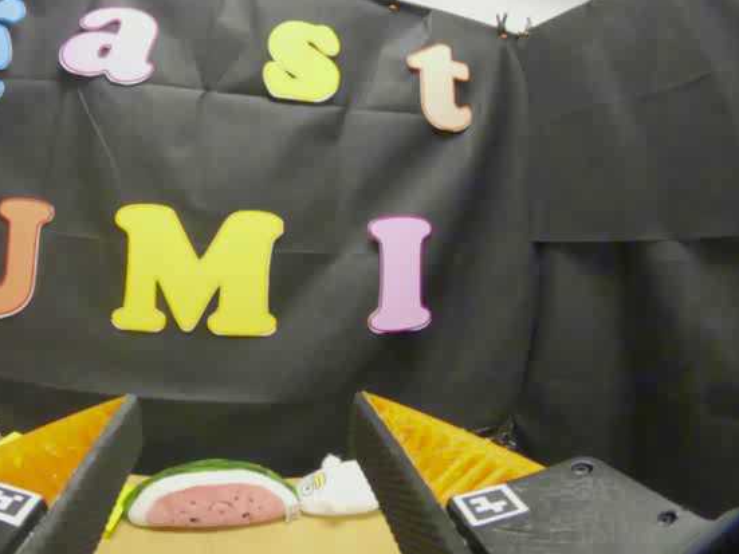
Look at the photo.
1. How far does the watermelon-slice toy at pixel 211,498 lie from the point of view of this shot?
A: 82 cm
B: 57 cm
B
2. Range to pixel 224,22?
A: 56 cm
B: 113 cm
C: 79 cm
D: 39 cm
C
3. nearer the camera? pixel 546,54 or pixel 46,118
A: pixel 546,54
B: pixel 46,118
B
